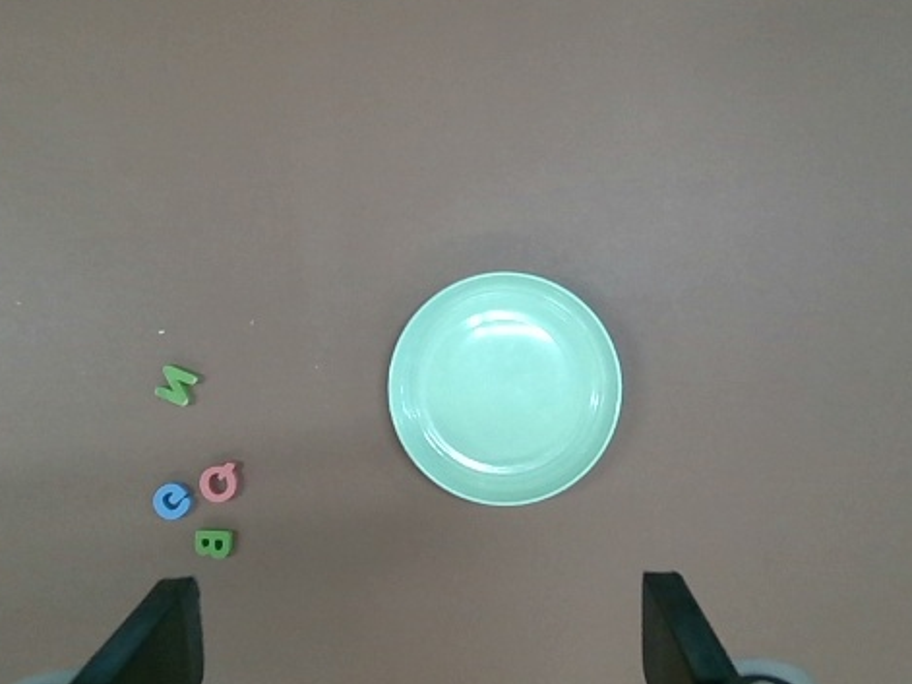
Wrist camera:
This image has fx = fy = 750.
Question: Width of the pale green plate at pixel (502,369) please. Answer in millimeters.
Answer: ~196 millimeters

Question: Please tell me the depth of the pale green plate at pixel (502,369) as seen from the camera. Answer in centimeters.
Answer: ~65.5 centimeters

